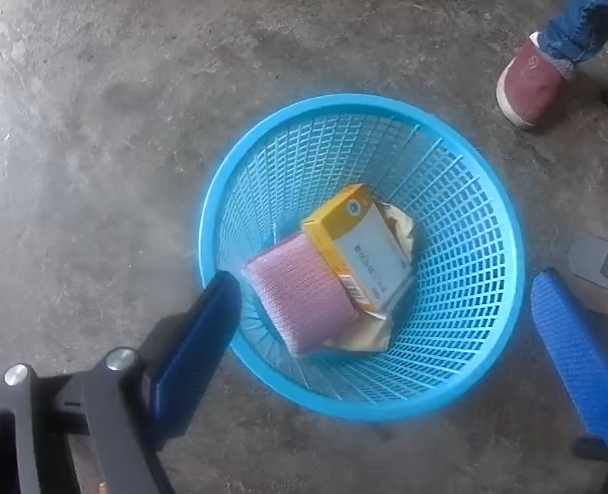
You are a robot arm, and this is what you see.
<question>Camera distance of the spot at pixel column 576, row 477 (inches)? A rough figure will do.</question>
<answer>18 inches.</answer>
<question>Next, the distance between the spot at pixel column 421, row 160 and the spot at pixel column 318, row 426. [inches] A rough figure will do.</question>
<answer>13 inches.</answer>
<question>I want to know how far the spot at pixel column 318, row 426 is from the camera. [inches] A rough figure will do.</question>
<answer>18 inches.</answer>
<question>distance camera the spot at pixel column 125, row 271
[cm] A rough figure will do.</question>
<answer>46 centimetres.</answer>
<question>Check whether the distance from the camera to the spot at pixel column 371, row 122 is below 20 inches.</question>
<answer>Yep.</answer>
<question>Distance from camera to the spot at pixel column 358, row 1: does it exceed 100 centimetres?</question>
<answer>Nope.</answer>
